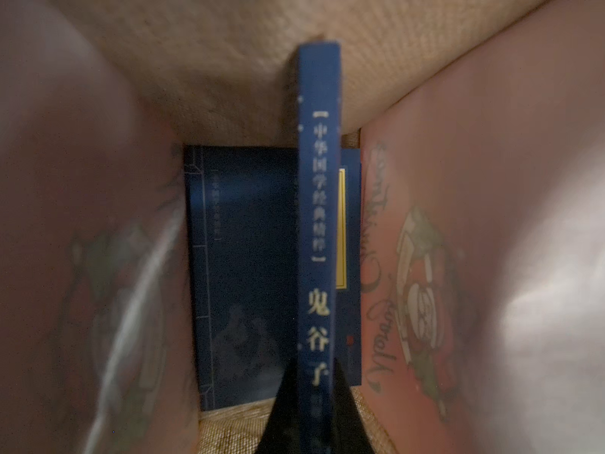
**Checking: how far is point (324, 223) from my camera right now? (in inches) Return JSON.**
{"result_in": 2.6}

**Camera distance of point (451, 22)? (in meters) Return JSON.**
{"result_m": 0.064}

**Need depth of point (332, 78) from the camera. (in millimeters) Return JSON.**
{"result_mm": 59}

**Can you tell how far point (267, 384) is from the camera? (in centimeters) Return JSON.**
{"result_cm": 16.5}

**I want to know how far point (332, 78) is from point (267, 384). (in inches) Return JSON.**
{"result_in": 6.6}

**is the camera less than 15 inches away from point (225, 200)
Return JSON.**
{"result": true}

